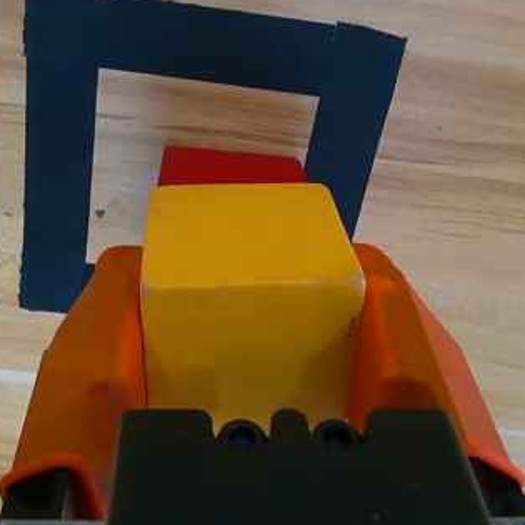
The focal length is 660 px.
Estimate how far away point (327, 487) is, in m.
0.073
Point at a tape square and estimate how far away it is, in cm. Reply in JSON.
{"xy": [57, 134], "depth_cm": 18.9}
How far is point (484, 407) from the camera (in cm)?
10.1
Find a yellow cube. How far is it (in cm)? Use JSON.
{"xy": [249, 290], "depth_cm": 11.6}
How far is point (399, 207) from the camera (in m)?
0.199
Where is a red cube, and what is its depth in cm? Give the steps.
Location: (230, 167)
Edges: (160, 166), (300, 163)
Apparent size = √((300 - 160)² + (166 - 163)²) = 140 px
True size ≈ 4.1 cm
Depth = focal length · true size / apparent size = 660 · 4.1 / 140 = 19.3 cm
